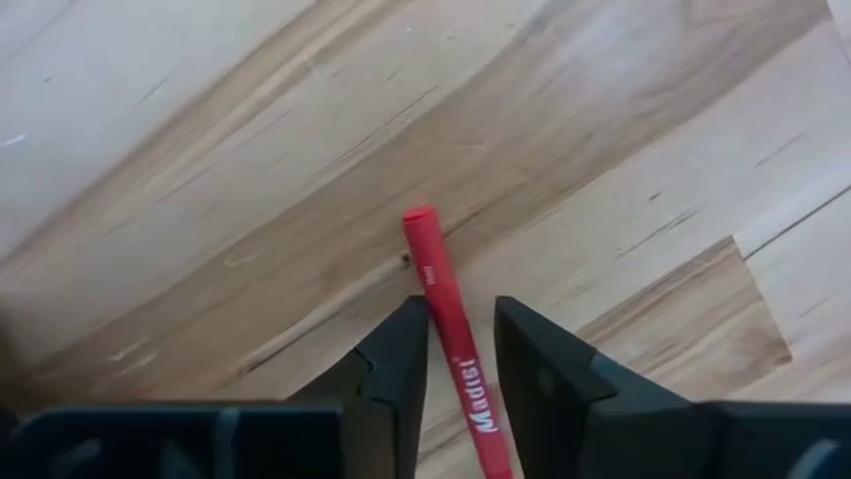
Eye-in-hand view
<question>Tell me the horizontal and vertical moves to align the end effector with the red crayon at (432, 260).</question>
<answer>0.009 metres to the left, then 0.020 metres up</answer>
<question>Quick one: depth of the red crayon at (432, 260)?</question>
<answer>about 0.095 metres</answer>
